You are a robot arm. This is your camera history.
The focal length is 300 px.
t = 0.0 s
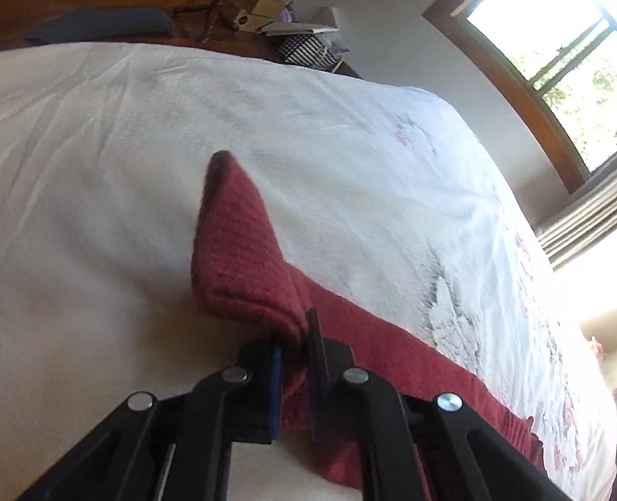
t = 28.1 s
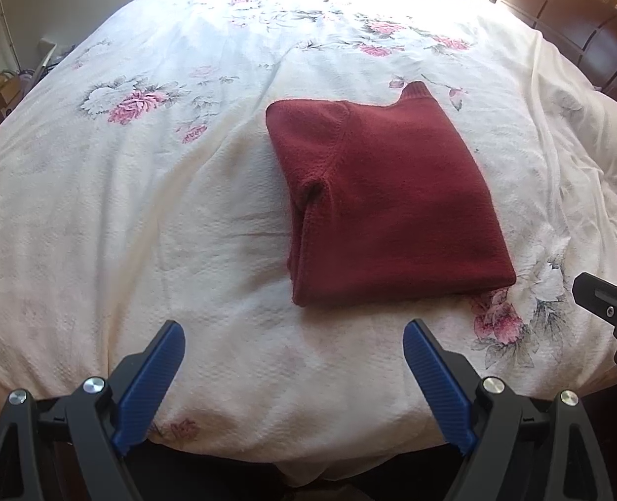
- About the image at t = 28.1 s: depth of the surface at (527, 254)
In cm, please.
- 29.1 cm
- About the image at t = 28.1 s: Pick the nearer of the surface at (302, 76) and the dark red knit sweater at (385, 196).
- the dark red knit sweater at (385, 196)
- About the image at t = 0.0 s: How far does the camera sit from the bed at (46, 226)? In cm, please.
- 12.8 cm
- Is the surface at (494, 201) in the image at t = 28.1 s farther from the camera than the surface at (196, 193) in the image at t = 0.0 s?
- yes
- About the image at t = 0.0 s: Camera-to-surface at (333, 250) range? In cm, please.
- 27.4 cm
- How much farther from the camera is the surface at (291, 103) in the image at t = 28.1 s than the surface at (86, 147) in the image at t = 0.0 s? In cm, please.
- 15.7 cm
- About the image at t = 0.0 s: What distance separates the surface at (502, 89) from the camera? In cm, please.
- 131.8 cm
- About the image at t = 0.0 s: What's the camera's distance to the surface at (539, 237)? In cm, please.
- 133.2 cm
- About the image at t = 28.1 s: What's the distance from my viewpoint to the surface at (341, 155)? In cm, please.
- 28.6 cm
